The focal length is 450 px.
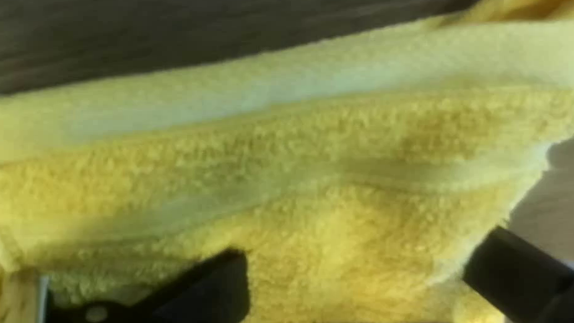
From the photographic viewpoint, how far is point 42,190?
10.7 cm

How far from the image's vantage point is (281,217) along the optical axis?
126 millimetres

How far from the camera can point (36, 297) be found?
0.099 m

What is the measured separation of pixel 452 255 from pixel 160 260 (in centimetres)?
8.4

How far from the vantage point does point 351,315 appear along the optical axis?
0.478ft

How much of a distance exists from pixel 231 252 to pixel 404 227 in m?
0.050

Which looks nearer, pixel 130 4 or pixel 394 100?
pixel 130 4

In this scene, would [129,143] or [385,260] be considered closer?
[129,143]

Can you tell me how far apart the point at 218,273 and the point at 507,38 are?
93 mm

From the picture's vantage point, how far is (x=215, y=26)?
0.342 feet

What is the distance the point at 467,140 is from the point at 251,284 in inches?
2.85

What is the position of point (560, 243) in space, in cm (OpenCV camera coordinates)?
(10.7, 3.2, 18.4)

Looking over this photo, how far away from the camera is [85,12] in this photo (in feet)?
0.312

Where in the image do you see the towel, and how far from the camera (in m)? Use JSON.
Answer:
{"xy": [262, 137], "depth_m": 0.114}

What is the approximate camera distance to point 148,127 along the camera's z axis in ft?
0.353

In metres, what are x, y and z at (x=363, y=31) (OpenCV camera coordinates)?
(0.019, -0.032, 0.116)

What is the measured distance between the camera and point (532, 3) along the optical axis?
0.119 m

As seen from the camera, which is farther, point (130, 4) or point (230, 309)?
point (230, 309)
